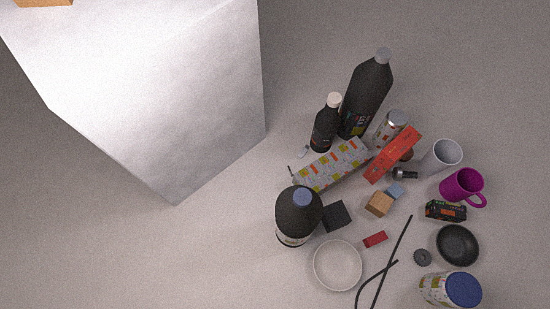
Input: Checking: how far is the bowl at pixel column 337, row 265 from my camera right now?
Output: 746 mm
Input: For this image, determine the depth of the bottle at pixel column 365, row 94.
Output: 672 mm
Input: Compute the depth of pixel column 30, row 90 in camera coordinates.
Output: 947 mm
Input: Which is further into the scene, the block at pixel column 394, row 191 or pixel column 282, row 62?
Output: pixel column 282, row 62
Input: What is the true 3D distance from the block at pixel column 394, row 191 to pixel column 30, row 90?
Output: 1089 mm
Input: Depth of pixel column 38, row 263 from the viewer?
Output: 753 mm
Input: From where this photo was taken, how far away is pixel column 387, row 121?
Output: 758 mm
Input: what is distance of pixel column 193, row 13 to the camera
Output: 420 mm
